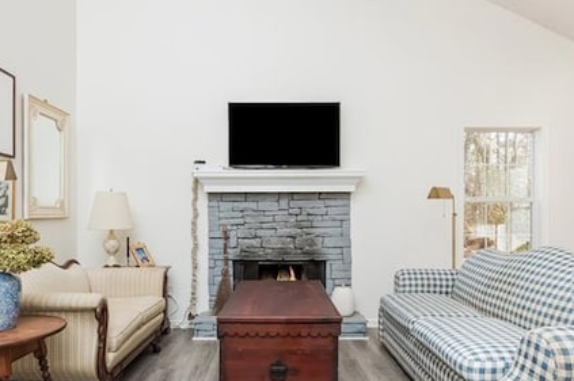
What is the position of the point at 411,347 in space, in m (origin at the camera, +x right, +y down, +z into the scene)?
(0.86, 1.10, 2.92)

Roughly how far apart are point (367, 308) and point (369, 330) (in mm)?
234

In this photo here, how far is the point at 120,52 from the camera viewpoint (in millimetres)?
4642

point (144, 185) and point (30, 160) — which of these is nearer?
point (30, 160)

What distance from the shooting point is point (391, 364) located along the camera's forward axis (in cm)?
334

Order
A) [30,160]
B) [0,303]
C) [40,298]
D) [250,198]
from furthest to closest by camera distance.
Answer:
[250,198], [30,160], [40,298], [0,303]

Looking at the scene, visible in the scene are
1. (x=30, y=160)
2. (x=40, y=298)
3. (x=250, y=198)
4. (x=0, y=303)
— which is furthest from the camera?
(x=250, y=198)

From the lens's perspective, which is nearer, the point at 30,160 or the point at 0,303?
the point at 0,303

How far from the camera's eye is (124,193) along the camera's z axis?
440cm

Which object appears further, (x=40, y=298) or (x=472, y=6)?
(x=472, y=6)

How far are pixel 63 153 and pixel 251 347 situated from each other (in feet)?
10.4

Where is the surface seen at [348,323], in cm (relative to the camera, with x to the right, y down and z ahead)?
(59, 129, 408)

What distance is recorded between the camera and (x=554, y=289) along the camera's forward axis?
7.93 feet

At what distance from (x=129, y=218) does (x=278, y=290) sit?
1.98m

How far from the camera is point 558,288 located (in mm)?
2398

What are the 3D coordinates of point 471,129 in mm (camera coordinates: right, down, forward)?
(1985, -643, 4749)

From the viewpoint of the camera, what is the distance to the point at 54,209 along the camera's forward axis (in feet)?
13.4

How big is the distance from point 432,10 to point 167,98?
2.93 metres

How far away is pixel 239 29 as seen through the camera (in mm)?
4665

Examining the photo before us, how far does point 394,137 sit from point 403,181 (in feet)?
1.54

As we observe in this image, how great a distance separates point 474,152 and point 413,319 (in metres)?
2.59

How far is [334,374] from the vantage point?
7.14 ft

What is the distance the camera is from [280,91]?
15.1 feet
